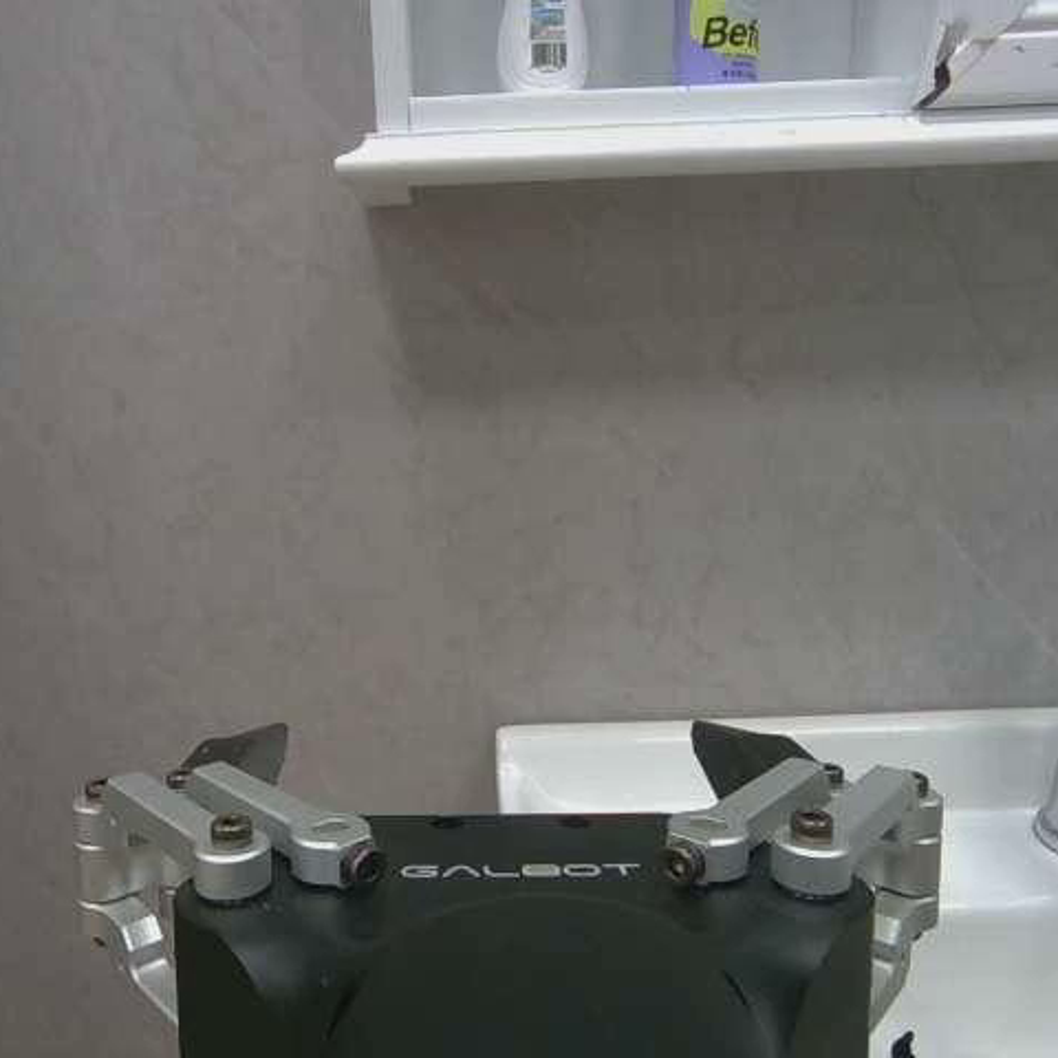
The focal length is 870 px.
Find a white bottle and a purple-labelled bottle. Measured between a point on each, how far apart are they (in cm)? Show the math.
White bottle: pixel (543, 49), depth ≈ 45.5 cm
Purple-labelled bottle: pixel (715, 31), depth ≈ 44.8 cm
Offset across the image ≈ 8.9 cm
Depth offset = 45.5 - 44.8 = 0.7 cm
Distance = √(offset across the image² + depth offset²) = √(8.9² + 0.7²) = 8.9 cm
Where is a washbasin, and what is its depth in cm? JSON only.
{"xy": [1032, 968], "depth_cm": 53.7}
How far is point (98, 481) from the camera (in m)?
0.60
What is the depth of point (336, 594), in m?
0.62
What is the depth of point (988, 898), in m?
0.54
